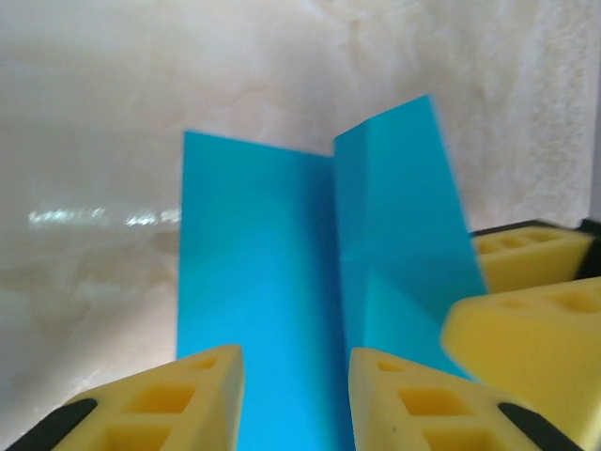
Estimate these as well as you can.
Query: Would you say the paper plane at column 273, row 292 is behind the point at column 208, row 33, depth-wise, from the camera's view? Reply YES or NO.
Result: YES.
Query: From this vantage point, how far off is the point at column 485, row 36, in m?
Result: Around 0.248 m.
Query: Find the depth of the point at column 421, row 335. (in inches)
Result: 4.4 in, roughly.
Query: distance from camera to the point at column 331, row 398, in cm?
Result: The depth is 16.5 cm.
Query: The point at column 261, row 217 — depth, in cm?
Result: It's 13.3 cm away.
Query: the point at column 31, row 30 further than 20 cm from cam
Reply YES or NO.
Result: NO.
